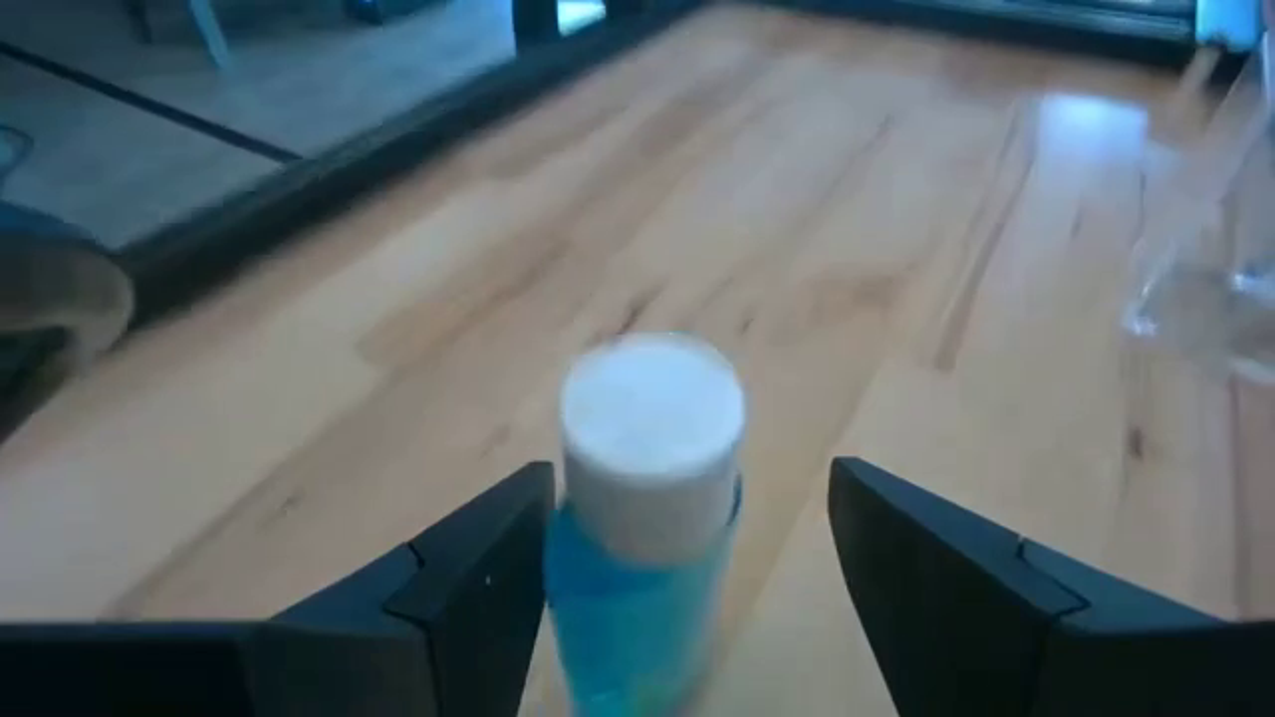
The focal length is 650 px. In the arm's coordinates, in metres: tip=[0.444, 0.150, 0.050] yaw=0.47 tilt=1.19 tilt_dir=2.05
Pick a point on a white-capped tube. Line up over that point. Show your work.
White-capped tube: at (648, 506)
Going straight down, the gripper lands at: (689, 631)
Gap right in the picture ≈ -0.010 m
Gap up in the picture ≈ -0.025 m (as if seen from straight overhead; perspective puts the point's pixel above the landing spot)
Picture right, in the arm's axes = (cos(yaw), sin(yaw)) = (cos(0.47), sin(0.47)) = (0.892, 0.453)
Picture up, in the arm's axes = (-sin(yaw), cos(yaw)) = (-0.453, 0.892)
Move = gap right × picture right + gap up × picture up = -0.010 × (0.892, 0.453) + (-0.025) × (-0.453, 0.892) = (0.002, -0.027) m
Target = tip + move = (0.444, 0.150) + (0.002, -0.027) = (0.446, 0.123) m
Length of the move = √(0.002² + (-0.027)²) = 0.027 m
Already lined up (within 0.02 m)? 0.027 ≥ 0.02, so no
